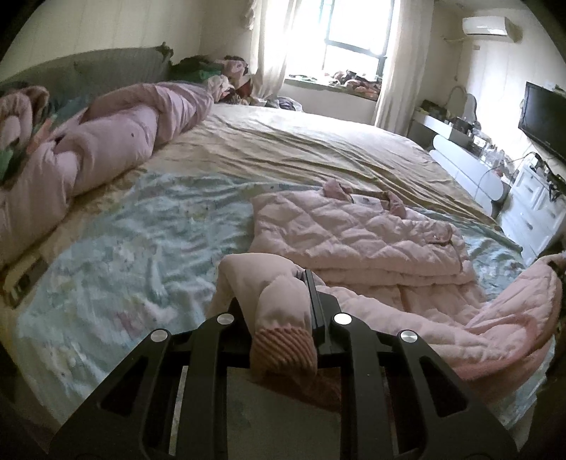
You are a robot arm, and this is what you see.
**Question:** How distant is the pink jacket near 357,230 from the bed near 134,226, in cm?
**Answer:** A string stretched from the bed near 134,226 to the pink jacket near 357,230 would measure 47.5 centimeters.

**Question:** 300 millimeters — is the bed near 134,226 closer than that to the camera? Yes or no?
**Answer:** no

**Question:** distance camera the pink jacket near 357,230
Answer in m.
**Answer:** The estimated depth of the pink jacket near 357,230 from the camera is 0.375 meters.

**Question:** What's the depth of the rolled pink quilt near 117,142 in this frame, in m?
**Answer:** The distance from the camera to the rolled pink quilt near 117,142 is 0.483 meters.

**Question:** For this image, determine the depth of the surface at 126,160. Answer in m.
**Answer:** The estimated depth of the surface at 126,160 from the camera is 0.545 meters.

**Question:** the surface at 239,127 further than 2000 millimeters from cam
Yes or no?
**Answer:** no

